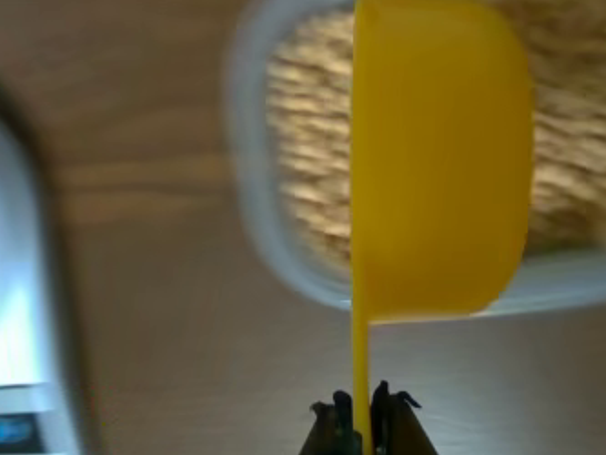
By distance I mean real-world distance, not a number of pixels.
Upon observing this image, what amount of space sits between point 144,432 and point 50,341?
2.65 inches

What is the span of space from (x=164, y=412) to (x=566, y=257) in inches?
8.53

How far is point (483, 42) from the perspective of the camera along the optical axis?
0.097 meters

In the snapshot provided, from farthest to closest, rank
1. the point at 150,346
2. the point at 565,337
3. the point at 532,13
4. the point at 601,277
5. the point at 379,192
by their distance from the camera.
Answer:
the point at 150,346, the point at 565,337, the point at 532,13, the point at 601,277, the point at 379,192

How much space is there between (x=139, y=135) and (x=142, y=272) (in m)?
0.069

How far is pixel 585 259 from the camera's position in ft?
0.573

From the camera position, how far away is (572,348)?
23.3 centimetres

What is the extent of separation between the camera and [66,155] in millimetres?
322

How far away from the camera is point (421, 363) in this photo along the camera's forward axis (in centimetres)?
25.6

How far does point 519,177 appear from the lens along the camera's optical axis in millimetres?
97

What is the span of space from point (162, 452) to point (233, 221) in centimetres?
12.7

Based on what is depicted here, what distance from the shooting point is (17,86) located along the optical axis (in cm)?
33.3

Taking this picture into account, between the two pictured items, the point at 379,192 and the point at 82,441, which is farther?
the point at 82,441

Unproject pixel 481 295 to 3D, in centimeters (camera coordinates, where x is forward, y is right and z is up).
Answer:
(9.7, 3.0, -1.1)

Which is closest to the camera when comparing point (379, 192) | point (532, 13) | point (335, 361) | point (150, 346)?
point (379, 192)

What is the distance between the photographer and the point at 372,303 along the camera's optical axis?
93 millimetres

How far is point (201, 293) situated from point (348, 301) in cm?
12.2

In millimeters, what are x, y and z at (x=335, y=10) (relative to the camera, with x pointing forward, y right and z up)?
(200, 11, 73)

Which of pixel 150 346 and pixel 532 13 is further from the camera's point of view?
pixel 150 346

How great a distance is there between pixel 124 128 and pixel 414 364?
0.185 m

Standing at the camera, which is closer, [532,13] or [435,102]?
[435,102]

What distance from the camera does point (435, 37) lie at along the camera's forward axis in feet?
0.315

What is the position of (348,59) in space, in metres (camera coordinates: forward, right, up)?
(0.203, 0.016, 0.058)
